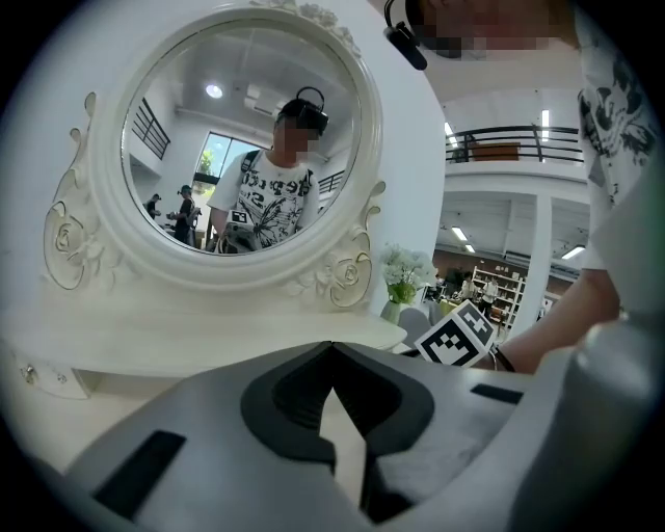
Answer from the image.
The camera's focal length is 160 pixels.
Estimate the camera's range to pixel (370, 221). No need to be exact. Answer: around 36 cm
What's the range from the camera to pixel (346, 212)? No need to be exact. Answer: around 30 cm
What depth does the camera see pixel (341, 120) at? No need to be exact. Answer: around 28 cm
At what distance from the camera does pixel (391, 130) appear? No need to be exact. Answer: around 35 cm
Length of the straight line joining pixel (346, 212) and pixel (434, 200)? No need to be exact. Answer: around 62 cm
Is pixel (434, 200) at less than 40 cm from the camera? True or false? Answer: false
